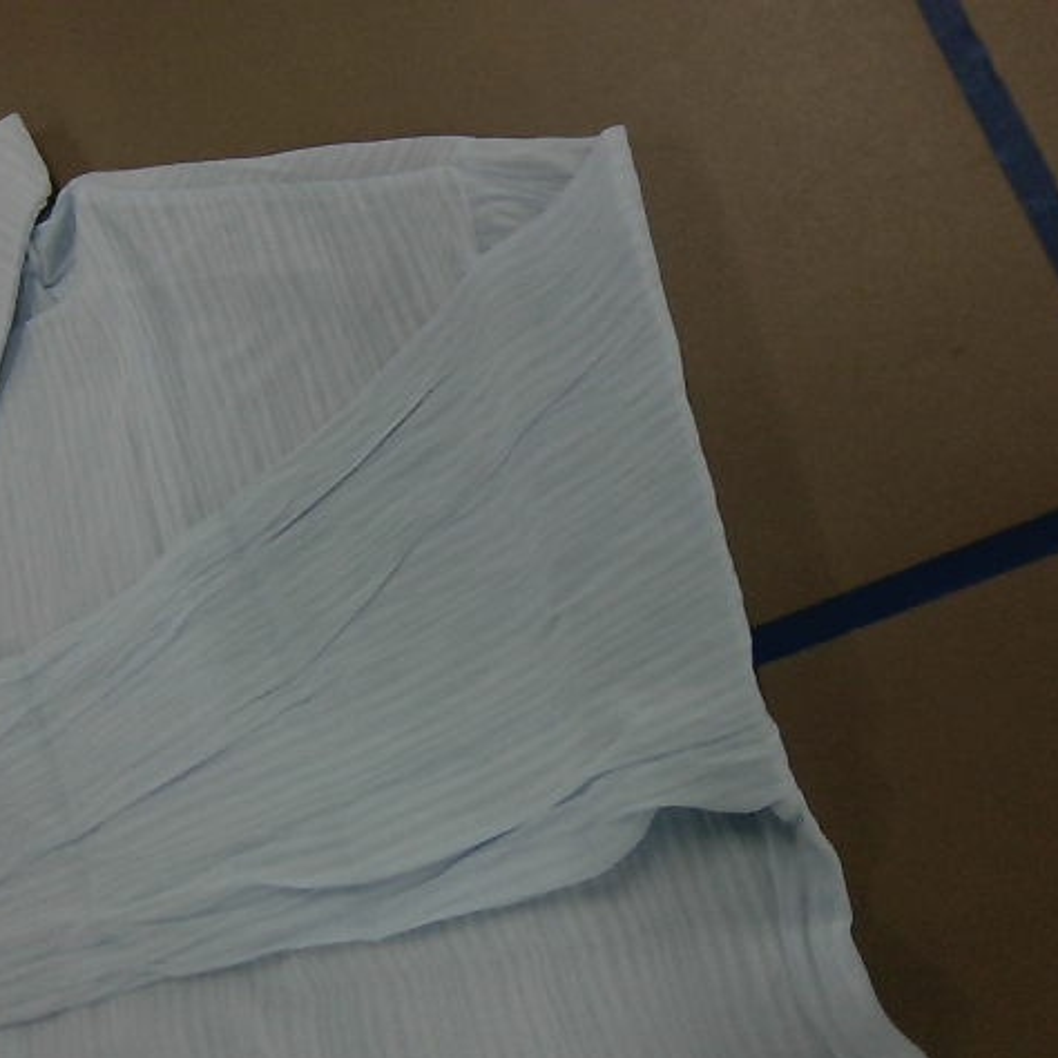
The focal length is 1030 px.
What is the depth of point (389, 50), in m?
0.338
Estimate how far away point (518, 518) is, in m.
0.296
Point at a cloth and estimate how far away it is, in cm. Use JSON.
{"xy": [304, 619], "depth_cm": 31.9}
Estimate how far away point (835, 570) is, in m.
0.271
